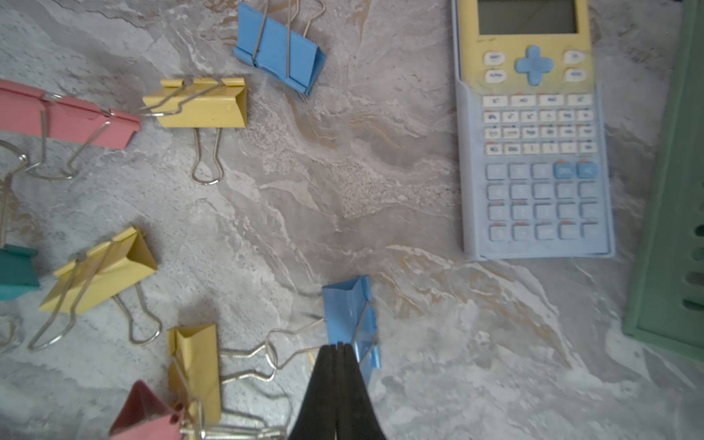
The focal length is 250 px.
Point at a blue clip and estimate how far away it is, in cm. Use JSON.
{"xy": [350, 315], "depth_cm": 12.8}
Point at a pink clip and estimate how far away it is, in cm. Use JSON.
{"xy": [147, 420], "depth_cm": 10.7}
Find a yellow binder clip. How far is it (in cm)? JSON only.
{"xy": [206, 104], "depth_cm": 14.3}
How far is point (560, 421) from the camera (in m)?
0.146
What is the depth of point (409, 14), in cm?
16.1
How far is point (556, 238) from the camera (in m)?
0.139
